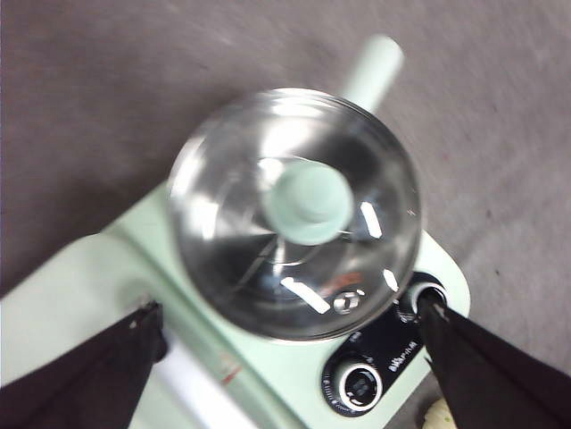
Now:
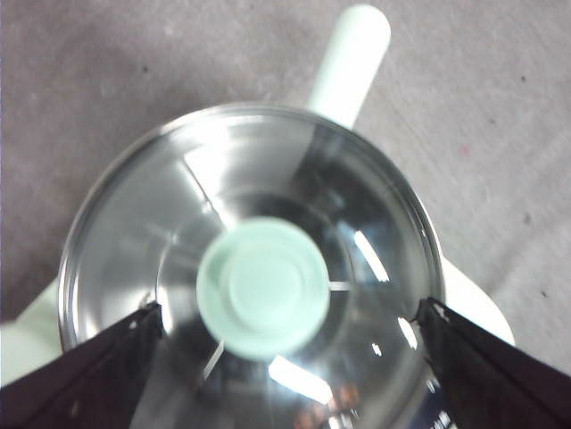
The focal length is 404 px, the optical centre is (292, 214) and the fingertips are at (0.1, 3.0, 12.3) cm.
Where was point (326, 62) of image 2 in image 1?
[354, 73]
